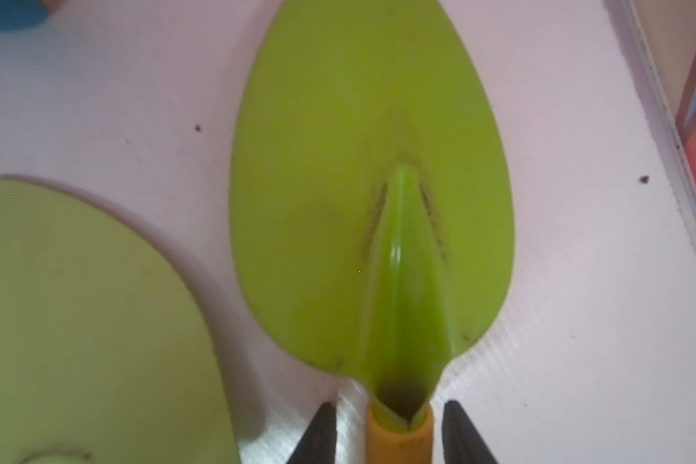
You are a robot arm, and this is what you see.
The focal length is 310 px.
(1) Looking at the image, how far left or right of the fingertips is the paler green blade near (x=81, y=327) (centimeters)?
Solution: Close to 7.6 cm to the left.
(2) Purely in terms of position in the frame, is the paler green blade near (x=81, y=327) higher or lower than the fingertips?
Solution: The paler green blade near (x=81, y=327) is higher in the frame.
